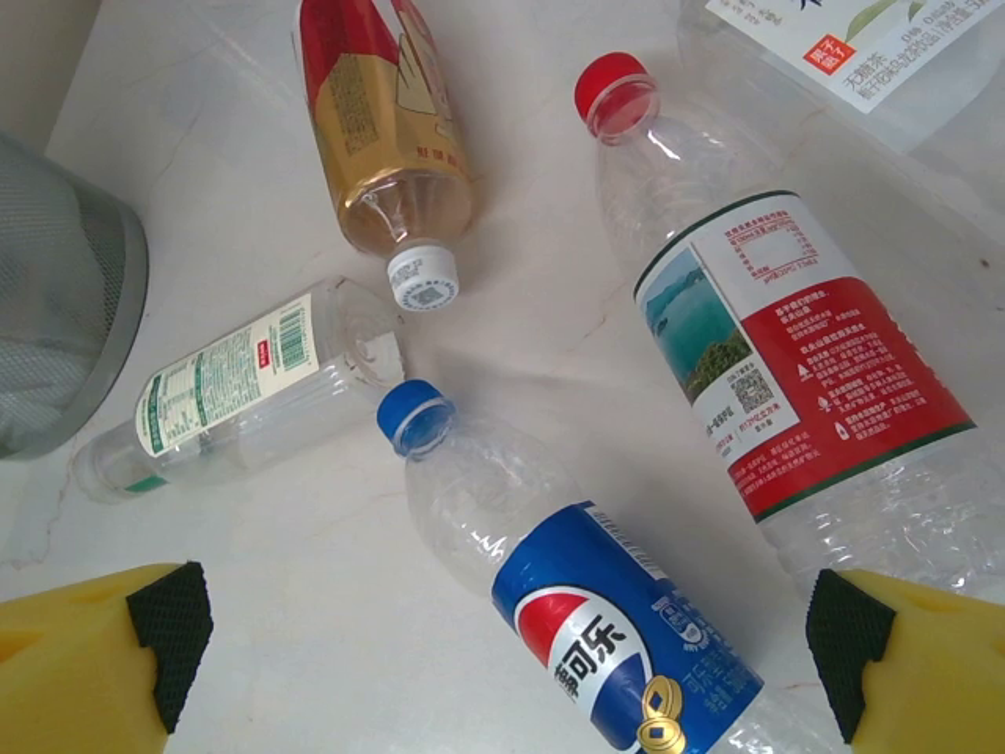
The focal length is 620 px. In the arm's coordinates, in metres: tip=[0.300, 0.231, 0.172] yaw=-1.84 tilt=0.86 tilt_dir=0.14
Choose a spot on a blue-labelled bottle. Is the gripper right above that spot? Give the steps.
Blue-labelled bottle: at (628, 662)
Spot straight below the gripper: (656, 583)
Error right in the picture ~ -0.007 m
Error up in the picture ~ -0.022 m
Picture right, in the arm's axes = (cos(yaw), sin(yaw)) = (cos(-1.84), sin(-1.84)) = (-0.266, -0.964)
Picture up, in the arm's axes = (-sin(yaw), cos(yaw)) = (0.964, -0.266)
Move = error right * picture right + error up * picture up = -0.007 * (-0.266, -0.964) + (-0.022) * (0.964, -0.266) = (-0.019, 0.013) m
New position = tip + move = (0.300, 0.231) + (-0.019, 0.013) = (0.281, 0.244) m
Length of the move = sqrt((-0.019)**2 + 0.013**2) = 0.023 m
Lined up (within 0.02 m)? 0.023 >= 0.02, so no
